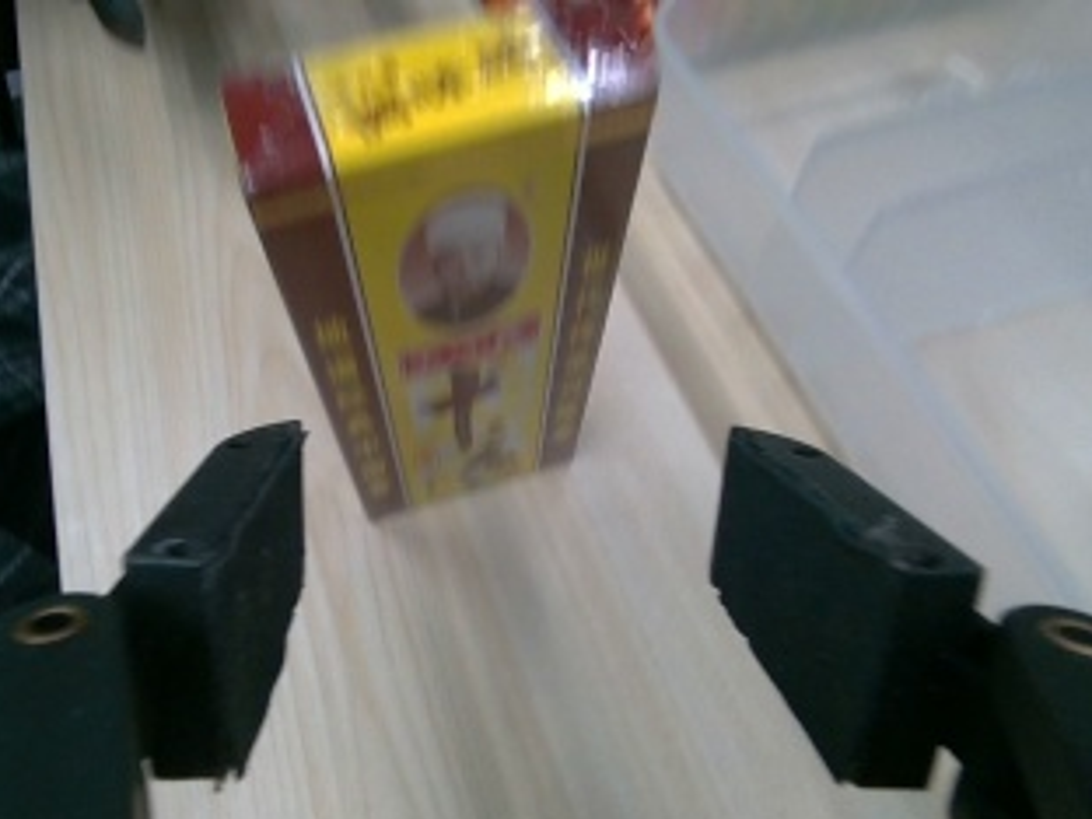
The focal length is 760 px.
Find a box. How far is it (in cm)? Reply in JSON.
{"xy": [439, 141], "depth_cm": 10.3}
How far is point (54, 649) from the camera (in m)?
0.062
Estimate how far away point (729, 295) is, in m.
0.234
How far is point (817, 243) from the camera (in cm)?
17.7
